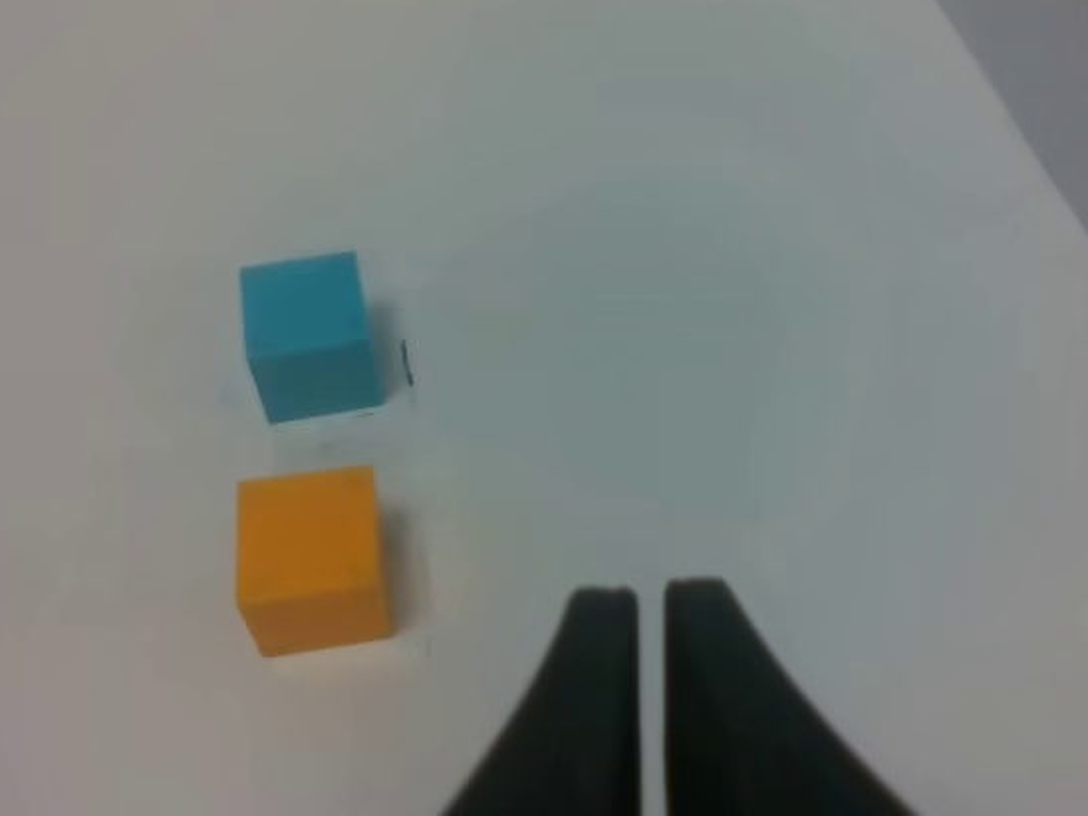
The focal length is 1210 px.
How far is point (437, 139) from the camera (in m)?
0.53
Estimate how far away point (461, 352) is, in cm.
45.2
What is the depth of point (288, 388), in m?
0.41
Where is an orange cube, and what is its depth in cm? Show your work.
Pixel: (310, 556)
Edges: (297, 474), (319, 648)
Size in the image = √((319 − 297)² + (648 − 474)²) = 175 px
Physical size ≈ 5.3 cm
Distance from the camera = focal length × physical size ÷ size in the image = 1210 × 5.3 ÷ 175 = 36.6 cm
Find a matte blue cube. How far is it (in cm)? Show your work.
Pixel: (306, 328)
Edges: (295, 261), (321, 413)
Size in the image = √((321 − 295)² + (413 − 261)²) = 154 px
Physical size ≈ 5.4 cm
Distance from the camera = focal length × physical size ÷ size in the image = 1210 × 5.4 ÷ 154 = 42.4 cm
